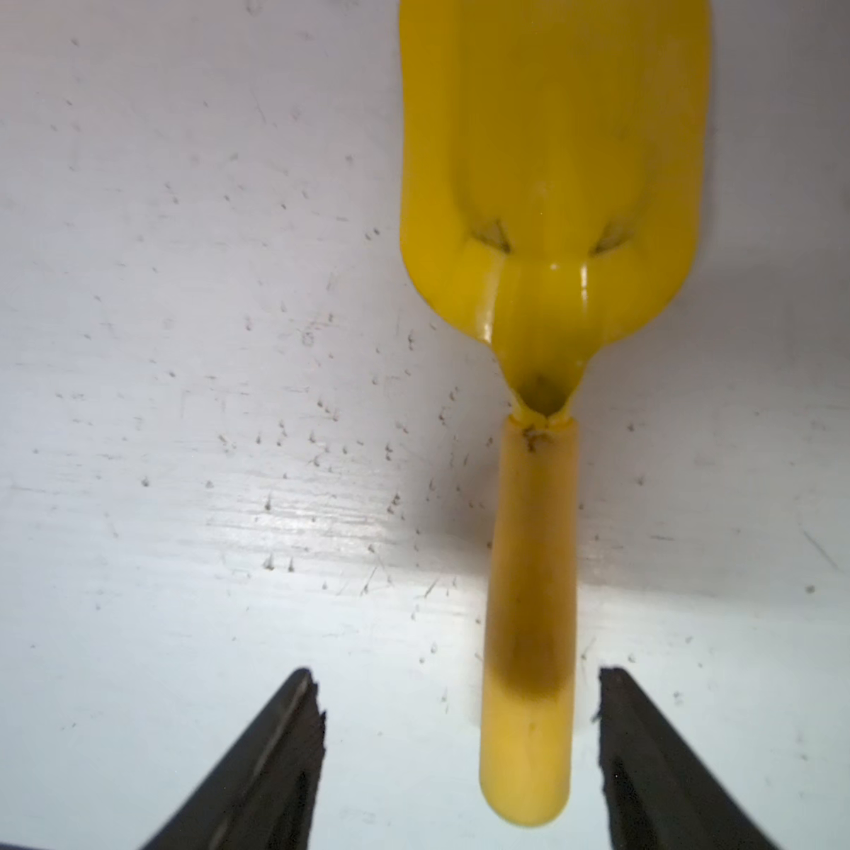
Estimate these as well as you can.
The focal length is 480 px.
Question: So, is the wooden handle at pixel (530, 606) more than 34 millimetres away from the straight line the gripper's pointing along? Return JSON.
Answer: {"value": false}

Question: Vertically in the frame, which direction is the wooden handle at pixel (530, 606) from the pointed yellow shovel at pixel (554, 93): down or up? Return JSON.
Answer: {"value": "down"}

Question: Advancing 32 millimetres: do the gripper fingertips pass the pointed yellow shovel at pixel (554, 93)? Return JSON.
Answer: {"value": false}

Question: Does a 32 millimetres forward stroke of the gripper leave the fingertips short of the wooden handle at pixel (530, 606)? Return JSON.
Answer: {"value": false}

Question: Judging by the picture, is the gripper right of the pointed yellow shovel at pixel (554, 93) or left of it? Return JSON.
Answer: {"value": "left"}

